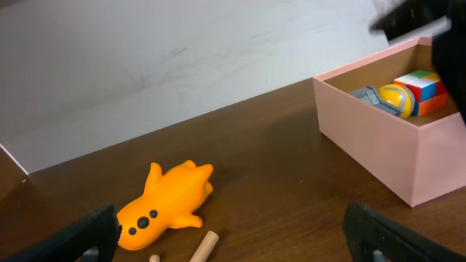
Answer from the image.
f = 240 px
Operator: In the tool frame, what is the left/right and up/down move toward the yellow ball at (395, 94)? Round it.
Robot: The alignment correction needed for the yellow ball at (395, 94) in the end effector's frame is 24 centimetres right and 3 centimetres down.
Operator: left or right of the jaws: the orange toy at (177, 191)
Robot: To reach the orange toy at (177, 191), the hand has to go left.
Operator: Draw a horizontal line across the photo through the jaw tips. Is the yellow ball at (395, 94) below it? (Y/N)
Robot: N.
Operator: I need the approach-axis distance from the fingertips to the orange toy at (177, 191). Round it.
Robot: The forward offset of the orange toy at (177, 191) from the gripper's fingertips along the tool axis is 17 centimetres.
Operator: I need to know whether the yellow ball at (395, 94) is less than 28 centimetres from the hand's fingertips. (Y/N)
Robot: N.
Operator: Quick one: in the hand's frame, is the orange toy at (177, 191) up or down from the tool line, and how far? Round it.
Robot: The up/down move of the end effector in its own frame that lines it up with the orange toy at (177, 191) is 13 centimetres down.
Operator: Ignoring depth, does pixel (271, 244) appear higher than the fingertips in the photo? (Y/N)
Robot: N.
